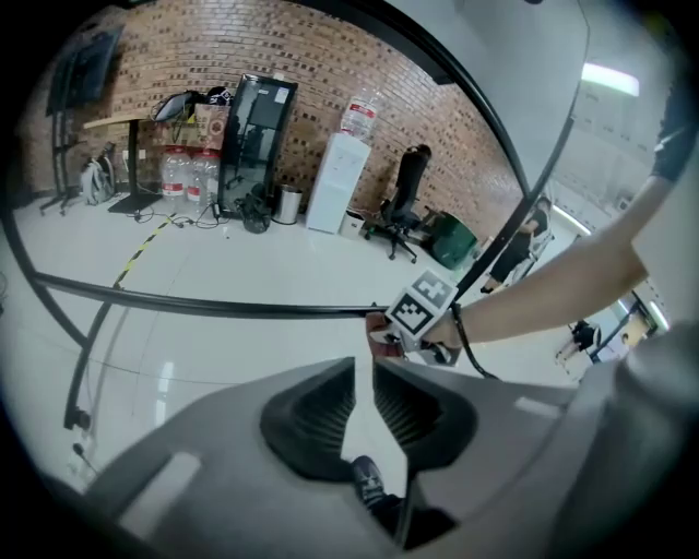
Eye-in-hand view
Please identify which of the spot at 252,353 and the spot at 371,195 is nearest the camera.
the spot at 252,353
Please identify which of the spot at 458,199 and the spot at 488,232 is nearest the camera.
the spot at 458,199
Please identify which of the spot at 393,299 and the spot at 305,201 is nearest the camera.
the spot at 393,299
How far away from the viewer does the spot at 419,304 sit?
roughly 22 centimeters
